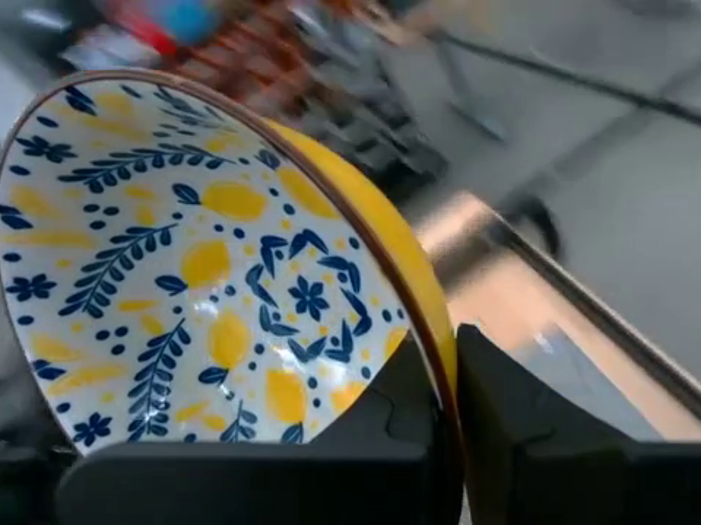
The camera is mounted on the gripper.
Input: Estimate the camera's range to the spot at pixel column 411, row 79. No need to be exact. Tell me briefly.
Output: From the lens, the spot at pixel column 411, row 79 is about 152 inches away.
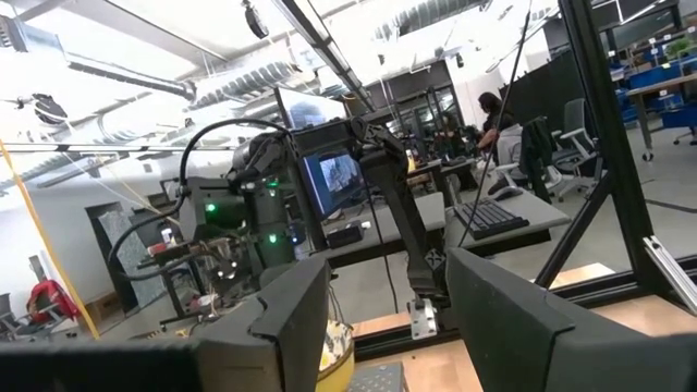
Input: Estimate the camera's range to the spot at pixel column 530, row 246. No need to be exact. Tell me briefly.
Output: From the lens, the spot at pixel column 530, row 246 is about 40 inches away.
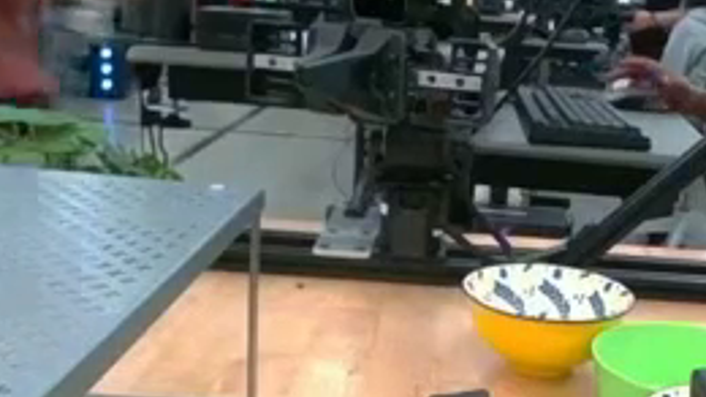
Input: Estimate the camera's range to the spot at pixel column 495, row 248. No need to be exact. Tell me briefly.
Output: From the lens, the spot at pixel column 495, row 248 is about 33 inches away.
